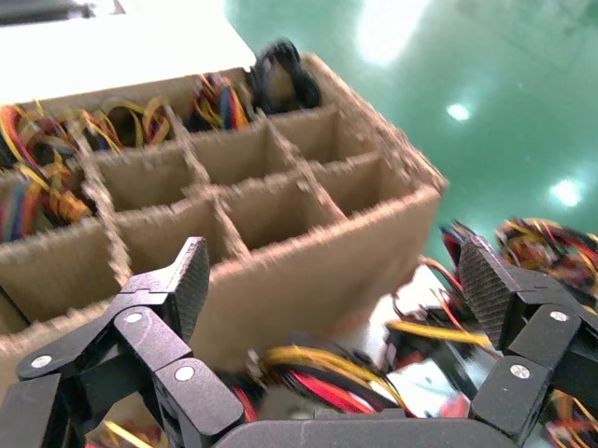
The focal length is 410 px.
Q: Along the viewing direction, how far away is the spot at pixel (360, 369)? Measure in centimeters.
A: 26.4 cm.
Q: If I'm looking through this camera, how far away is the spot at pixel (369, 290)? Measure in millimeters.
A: 407 mm.
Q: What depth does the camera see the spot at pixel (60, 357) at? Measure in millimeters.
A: 90 mm.
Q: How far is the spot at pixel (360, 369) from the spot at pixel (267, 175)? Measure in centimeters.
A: 24.3 cm.
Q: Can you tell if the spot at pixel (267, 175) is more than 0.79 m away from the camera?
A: No.
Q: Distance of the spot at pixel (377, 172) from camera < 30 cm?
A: No.
